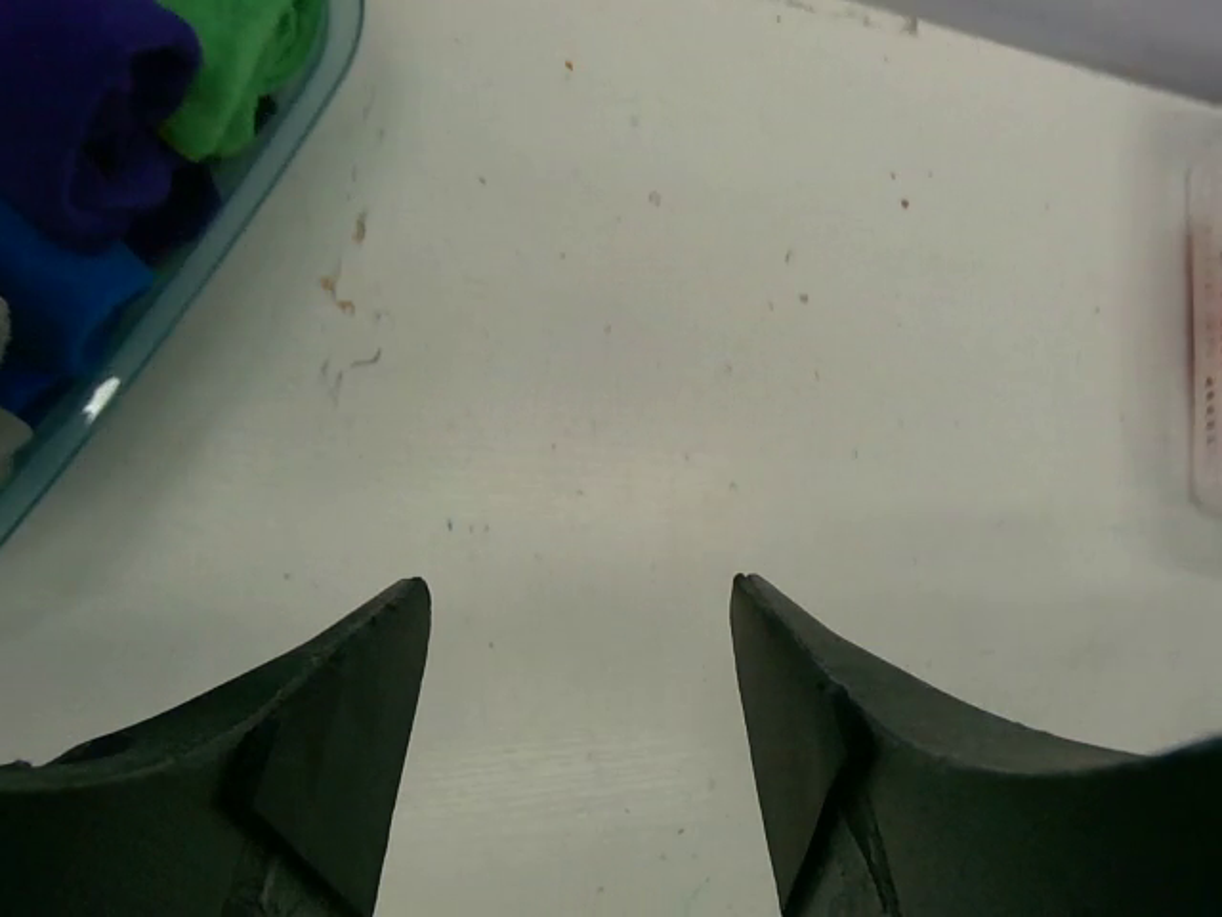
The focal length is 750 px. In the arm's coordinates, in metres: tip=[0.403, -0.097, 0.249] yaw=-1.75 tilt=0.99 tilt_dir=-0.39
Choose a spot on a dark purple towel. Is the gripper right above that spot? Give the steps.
Dark purple towel: at (96, 71)
Where the gripper would land: (457, 564)
Gap right in the image ~ -0.122 m
Gap up in the image ~ 0.144 m
Image right, in the arm's axes = (cos(yaw), sin(yaw)) = (cos(-1.75), sin(-1.75)) = (-0.178, -0.984)
Image up, in the arm's axes = (-sin(yaw), cos(yaw)) = (0.984, -0.178)
Move = gap right * image right + gap up * image up = -0.122 * (-0.178, -0.984) + 0.144 * (0.984, -0.178) = (0.163, 0.094) m
New position = tip + move = (0.403, -0.097) + (0.163, 0.094) = (0.566, -0.003) m
Length of the move = sqrt(0.163**2 + 0.094**2) = 0.188 m
Lined up (within 0.02 m)? 0.188 >= 0.02, so no
